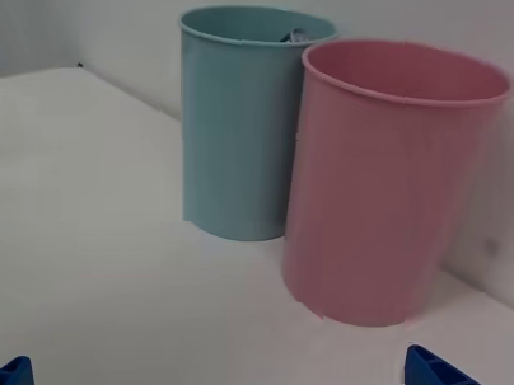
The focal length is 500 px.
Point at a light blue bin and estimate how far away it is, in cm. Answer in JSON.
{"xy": [239, 95], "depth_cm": 46.8}
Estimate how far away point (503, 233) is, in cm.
48.1
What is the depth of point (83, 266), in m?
0.518
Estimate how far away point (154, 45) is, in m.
0.824
